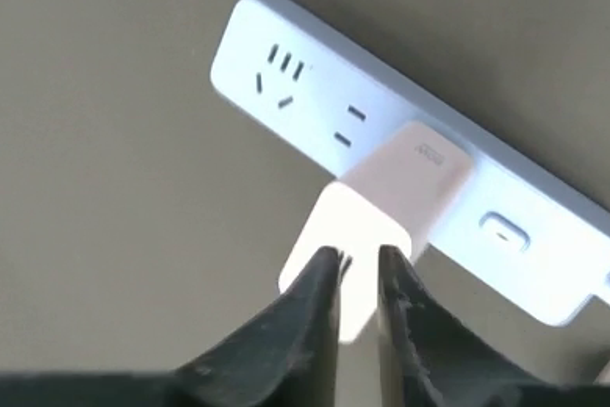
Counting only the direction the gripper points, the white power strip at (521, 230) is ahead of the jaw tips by 48 mm.
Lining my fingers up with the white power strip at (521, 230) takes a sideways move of 58 mm right.
